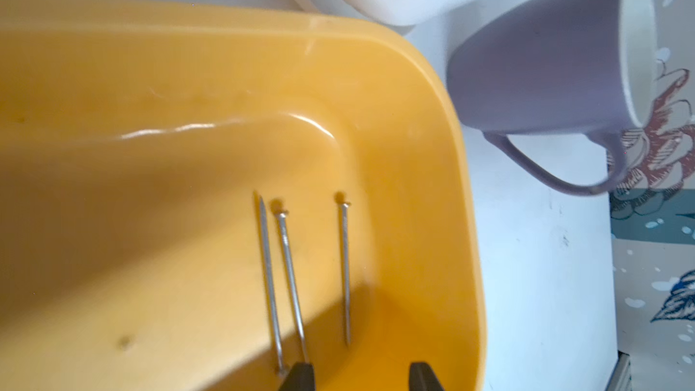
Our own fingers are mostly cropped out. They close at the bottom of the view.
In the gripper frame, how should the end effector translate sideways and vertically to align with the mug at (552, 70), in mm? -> right: 99 / up: 64
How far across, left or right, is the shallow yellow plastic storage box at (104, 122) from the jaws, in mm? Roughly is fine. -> left: 82
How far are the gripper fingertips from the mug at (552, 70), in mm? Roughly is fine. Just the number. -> 167
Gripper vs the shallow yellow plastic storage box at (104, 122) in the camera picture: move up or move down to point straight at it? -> up
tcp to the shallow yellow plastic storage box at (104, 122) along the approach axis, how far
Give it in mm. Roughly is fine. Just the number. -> 39
